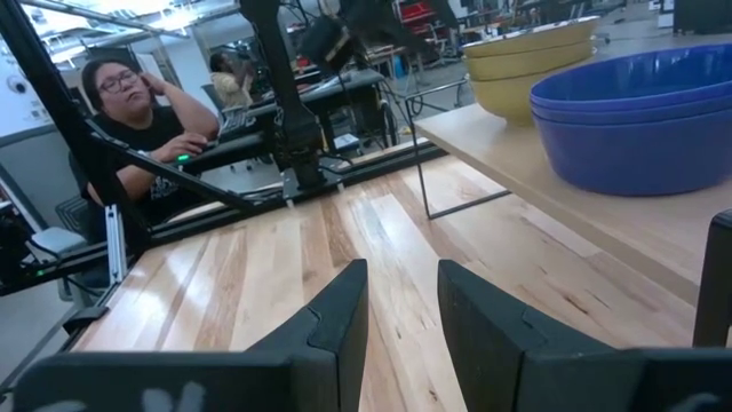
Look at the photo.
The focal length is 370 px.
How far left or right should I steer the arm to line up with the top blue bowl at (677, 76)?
193 millimetres to the right
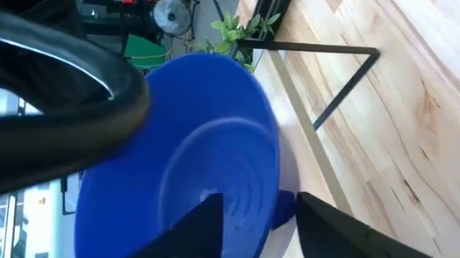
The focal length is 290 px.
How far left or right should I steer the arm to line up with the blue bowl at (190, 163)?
37 millimetres to the left
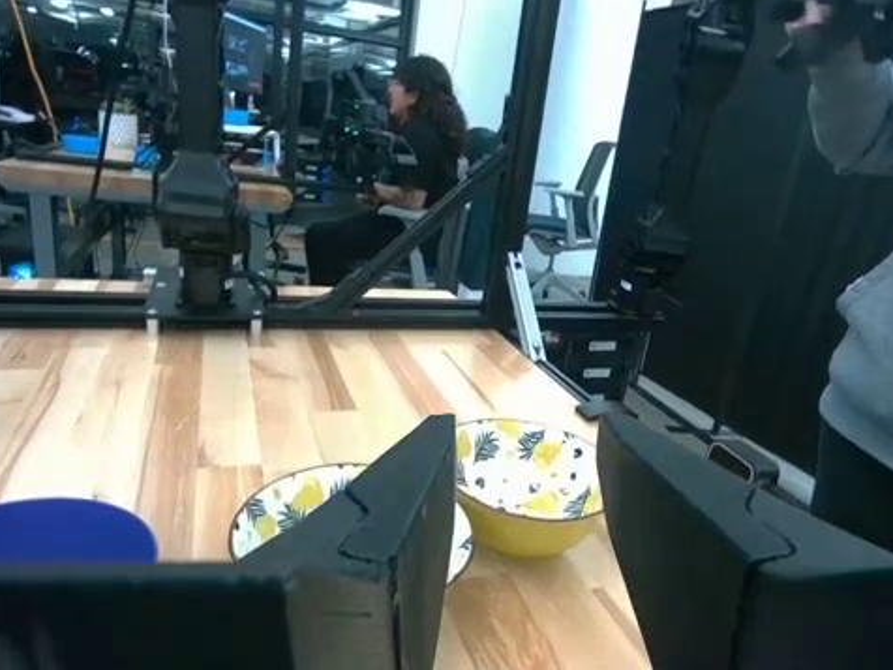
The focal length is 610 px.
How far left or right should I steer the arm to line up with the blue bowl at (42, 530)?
228 millimetres to the left
